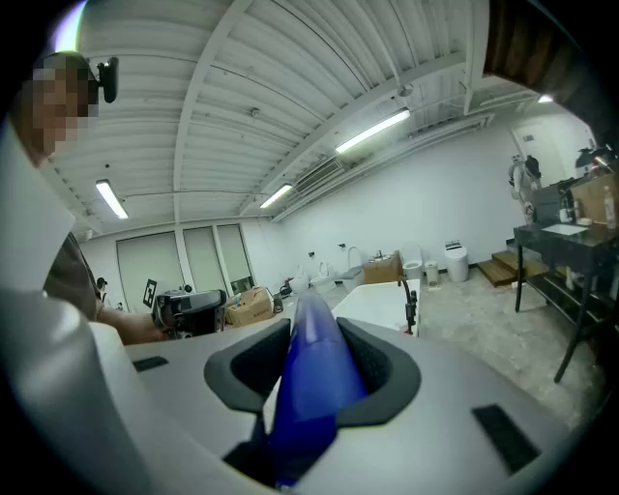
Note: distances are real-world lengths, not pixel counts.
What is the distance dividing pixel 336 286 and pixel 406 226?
2.322 meters

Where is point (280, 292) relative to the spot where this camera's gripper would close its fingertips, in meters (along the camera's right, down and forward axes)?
(-0.988, 1.280, 4.170)

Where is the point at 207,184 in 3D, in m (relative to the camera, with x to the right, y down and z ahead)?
(-1.991, -1.220, 2.284)

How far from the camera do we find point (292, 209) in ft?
13.646

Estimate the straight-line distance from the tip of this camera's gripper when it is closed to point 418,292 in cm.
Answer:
139.8

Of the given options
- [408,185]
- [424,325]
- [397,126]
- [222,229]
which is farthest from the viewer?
[222,229]

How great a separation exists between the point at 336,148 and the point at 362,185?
1.500 meters

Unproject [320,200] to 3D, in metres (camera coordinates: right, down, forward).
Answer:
(0.222, -1.364, 4.025)

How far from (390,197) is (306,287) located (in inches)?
133.23

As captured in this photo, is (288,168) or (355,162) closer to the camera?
(288,168)

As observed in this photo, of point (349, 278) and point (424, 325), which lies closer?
point (424, 325)

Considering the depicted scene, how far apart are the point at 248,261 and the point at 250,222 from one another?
123.2cm

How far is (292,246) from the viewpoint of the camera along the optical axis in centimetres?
507.2

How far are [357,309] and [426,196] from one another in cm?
257.5

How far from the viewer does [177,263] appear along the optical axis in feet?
9.235

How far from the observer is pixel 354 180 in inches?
125.98

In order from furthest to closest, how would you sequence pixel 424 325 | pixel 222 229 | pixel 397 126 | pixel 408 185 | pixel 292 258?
pixel 292 258
pixel 222 229
pixel 408 185
pixel 397 126
pixel 424 325

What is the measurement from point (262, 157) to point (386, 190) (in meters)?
2.565

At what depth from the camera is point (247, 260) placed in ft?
13.656

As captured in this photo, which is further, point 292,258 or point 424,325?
point 292,258

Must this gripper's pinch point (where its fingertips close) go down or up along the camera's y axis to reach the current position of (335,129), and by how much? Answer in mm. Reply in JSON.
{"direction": "up", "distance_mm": 1735}

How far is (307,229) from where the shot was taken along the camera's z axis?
14.857 feet

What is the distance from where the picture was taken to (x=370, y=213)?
3.192 m

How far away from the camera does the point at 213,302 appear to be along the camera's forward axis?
0.199 meters

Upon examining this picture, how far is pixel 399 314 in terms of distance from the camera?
1.388m

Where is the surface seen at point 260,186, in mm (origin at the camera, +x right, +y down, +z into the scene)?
(-1147, -1378, 2974)

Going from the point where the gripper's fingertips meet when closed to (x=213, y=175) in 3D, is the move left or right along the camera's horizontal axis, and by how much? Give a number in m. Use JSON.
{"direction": "left", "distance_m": 1.744}
